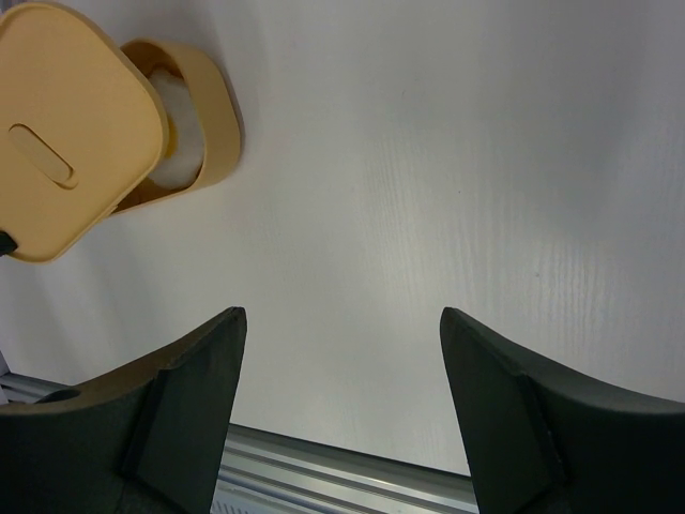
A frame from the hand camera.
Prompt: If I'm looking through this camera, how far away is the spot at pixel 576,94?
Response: ~0.210 m

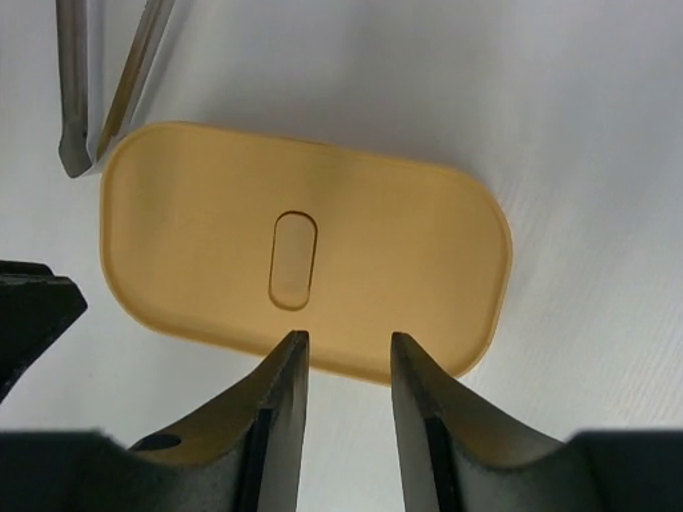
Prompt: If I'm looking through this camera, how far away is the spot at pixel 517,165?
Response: ~0.253 m

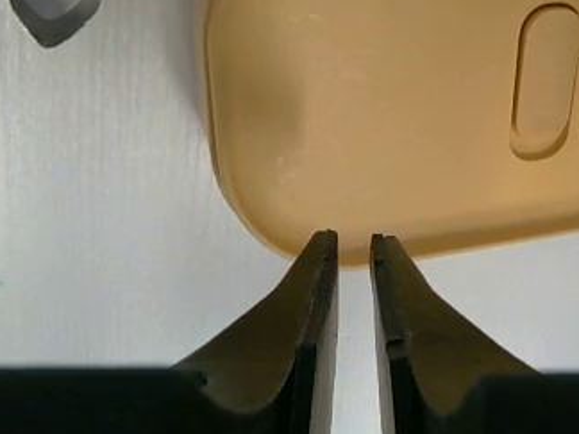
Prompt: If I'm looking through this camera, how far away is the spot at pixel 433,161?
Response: ~0.190 m

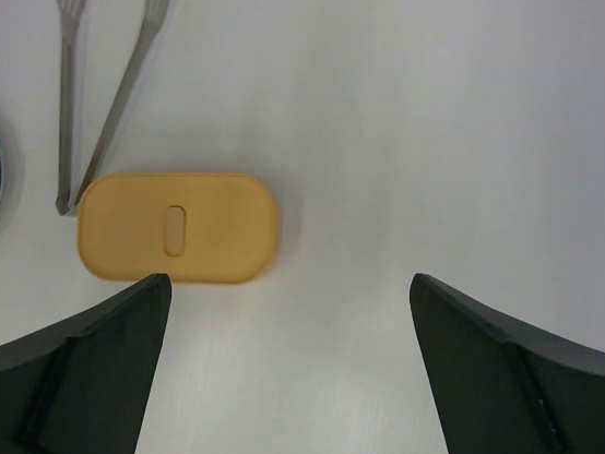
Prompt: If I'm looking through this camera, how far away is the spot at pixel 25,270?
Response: ~0.448 m

